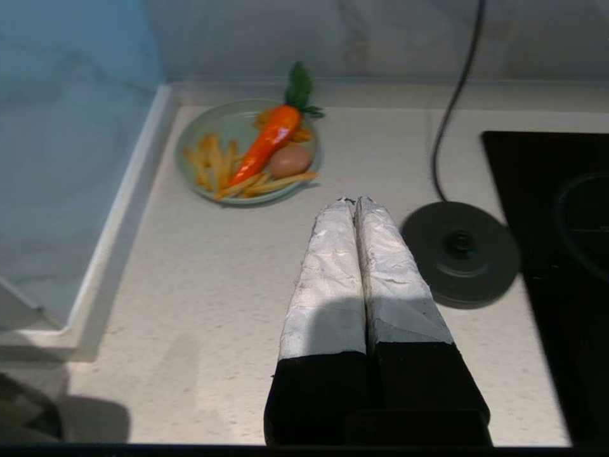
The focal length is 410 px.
- In this picture, how far from the camera is the counter near 207,286?
- 47.1 centimetres
- Say the depth of the spot at pixel 216,106.
- 65.1 centimetres
- how much behind the base disc near 460,251 is the spot at pixel 399,48
- 12.7 centimetres
- camera distance: the spot at pixel 80,70 less than the spot at pixel 446,47?
- yes
- Tell me the distance between the camera and the spot at pixel 235,269.
- 48.4 centimetres
